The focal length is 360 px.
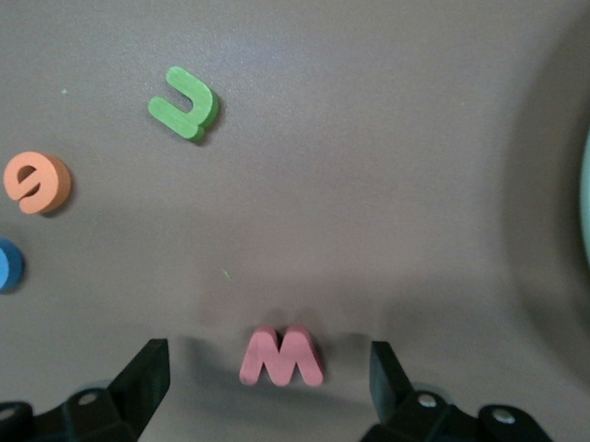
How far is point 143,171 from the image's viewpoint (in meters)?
0.16

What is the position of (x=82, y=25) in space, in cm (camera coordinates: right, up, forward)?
(-9.3, 8.5, 15.7)

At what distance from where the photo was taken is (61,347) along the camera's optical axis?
16.9 centimetres

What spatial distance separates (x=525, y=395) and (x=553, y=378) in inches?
0.50

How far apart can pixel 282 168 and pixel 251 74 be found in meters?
0.04

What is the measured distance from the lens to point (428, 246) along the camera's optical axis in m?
0.15

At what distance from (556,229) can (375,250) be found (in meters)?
0.07

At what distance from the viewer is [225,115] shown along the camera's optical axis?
0.504 feet

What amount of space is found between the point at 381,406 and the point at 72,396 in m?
0.14

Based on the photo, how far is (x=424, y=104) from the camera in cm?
14.5

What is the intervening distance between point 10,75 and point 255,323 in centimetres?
15.7

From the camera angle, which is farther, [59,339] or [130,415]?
[59,339]

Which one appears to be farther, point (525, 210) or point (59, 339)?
point (59, 339)

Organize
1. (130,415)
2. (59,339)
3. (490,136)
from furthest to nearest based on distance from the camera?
(59,339)
(490,136)
(130,415)

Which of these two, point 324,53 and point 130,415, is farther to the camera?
point 324,53

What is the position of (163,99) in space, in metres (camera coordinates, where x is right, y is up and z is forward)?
(-0.055, 0.050, 0.149)

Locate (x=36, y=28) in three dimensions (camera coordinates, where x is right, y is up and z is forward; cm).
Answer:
(-11.4, 8.5, 15.9)

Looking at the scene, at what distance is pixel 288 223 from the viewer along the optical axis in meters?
0.15

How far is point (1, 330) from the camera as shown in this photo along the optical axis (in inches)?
6.77

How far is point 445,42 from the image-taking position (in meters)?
0.14

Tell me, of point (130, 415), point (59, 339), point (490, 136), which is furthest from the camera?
point (59, 339)

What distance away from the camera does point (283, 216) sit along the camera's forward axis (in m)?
0.15

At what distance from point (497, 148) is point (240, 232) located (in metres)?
0.11
